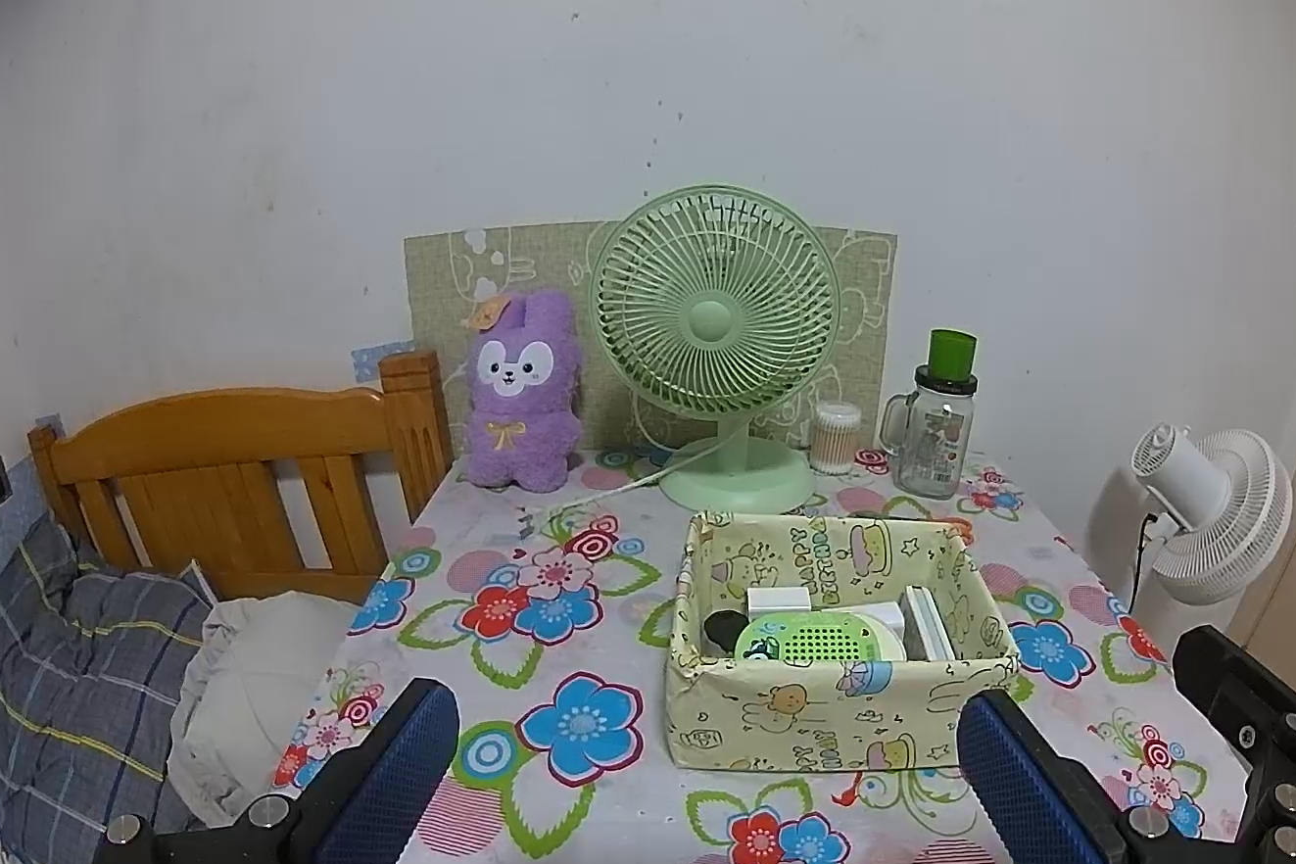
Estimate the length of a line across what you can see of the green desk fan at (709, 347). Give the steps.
Real span ≈ 20.1 cm
Opposite edges: (601, 341), (826, 354)
Span in the image = √((826 - 601)² + (354 - 341)²) = 225 px
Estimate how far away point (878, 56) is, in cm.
53.3
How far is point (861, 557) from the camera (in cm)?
43.1
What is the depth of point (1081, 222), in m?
0.64
